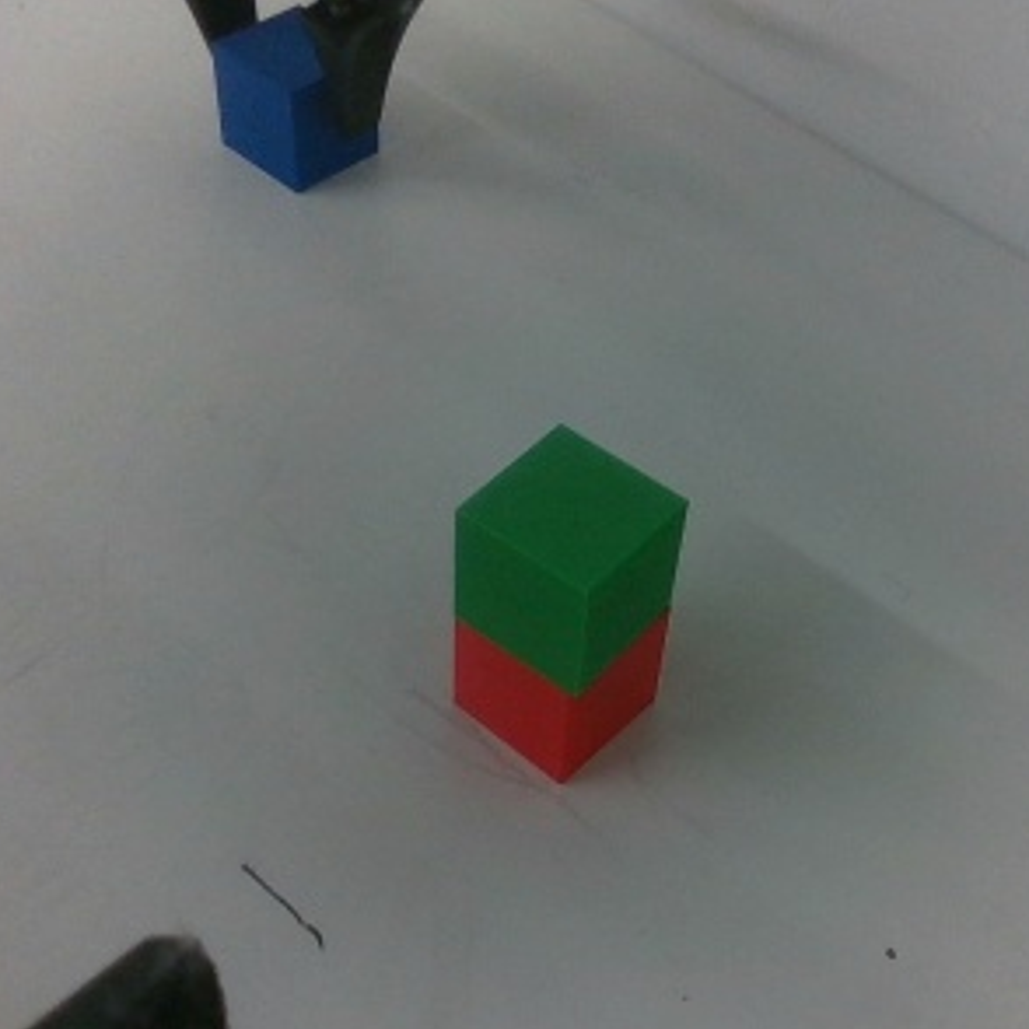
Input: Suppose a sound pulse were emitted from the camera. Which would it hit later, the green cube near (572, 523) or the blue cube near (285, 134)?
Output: The blue cube.
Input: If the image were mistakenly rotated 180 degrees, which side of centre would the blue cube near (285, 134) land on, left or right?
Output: Right.
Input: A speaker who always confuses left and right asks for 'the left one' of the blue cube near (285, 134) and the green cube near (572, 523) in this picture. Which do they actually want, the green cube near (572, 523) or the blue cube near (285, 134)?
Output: The green cube.
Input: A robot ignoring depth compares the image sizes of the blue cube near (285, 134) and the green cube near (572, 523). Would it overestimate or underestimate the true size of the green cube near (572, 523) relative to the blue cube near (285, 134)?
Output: Overestimate.
